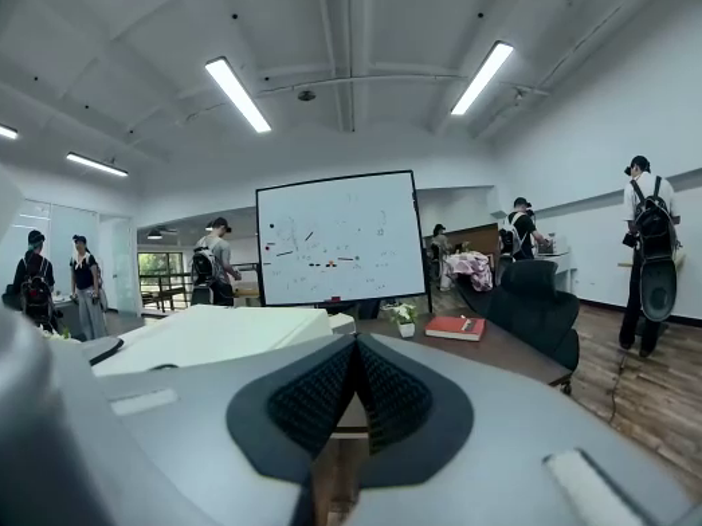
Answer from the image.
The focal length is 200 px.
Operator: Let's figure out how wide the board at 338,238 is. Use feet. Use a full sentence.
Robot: The board at 338,238 has a width of 3.9 ft.
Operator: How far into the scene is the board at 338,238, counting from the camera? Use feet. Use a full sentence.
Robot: From the look of it, the board at 338,238 is 4.7 ft from the camera.
